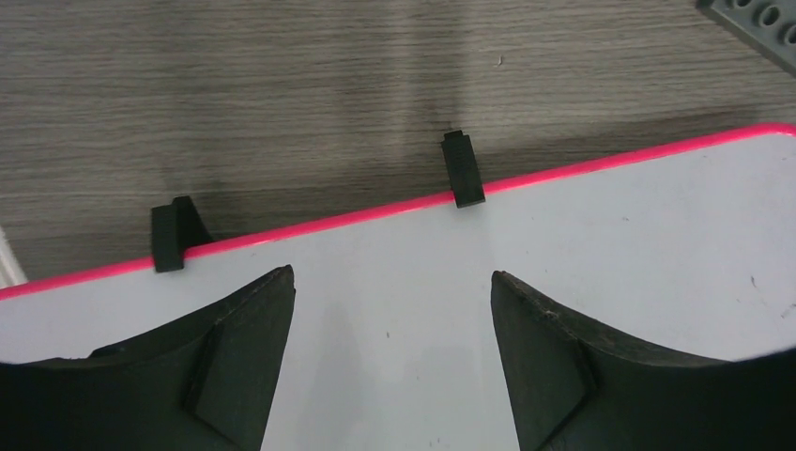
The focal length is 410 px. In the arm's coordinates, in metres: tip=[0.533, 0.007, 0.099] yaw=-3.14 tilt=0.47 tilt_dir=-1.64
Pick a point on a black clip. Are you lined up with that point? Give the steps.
Black clip: pixel (457, 146)
Going straight down, the gripper lands at: (388, 232)
Gap right in the picture ≈ 0.030 m
Gap up in the picture ≈ 0.038 m
Picture right, in the arm's axes = (cos(yaw), sin(yaw)) = (cos(-3.14), sin(-3.14)) = (-1.000, -0.002)
Picture up, in the arm's axes = (-sin(yaw), cos(yaw)) = (0.002, -1.000)
Move = gap right × picture right + gap up × picture up = 0.030 × (-1.000, -0.002) + 0.038 × (0.002, -1.000) = (-0.030, -0.038) m
New position = tip + move = (0.533, 0.007) + (-0.030, -0.038) = (0.503, -0.031) m
Distance to move = √((-0.030)² + (-0.038)²) = 0.048 m
Lined up (within 0.02 m)? 0.048 ≥ 0.02, so no
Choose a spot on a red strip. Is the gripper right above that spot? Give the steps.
Red strip: pixel (767, 129)
Going straight down, the gripper lands at: (388, 232)
Gap right in the picture ≈ 0.174 m
Gap up in the picture ≈ 0.045 m
Picture right, in the arm's axes = (cos(yaw), sin(yaw)) = (cos(-3.14), sin(-3.14)) = (-1.000, -0.002)
Picture up, in the arm's axes = (-sin(yaw), cos(yaw)) = (0.002, -1.000)
Move = gap right × picture right + gap up × picture up = 0.174 × (-1.000, -0.002) + 0.045 × (0.002, -1.000) = (-0.174, -0.045) m
New position = tip + move = (0.533, 0.007) + (-0.174, -0.045) = (0.359, -0.038) m
Distance to move = √((-0.174)² + (-0.045)²) = 0.180 m
Lined up (within 0.02 m)? 0.180 ≥ 0.02, so no
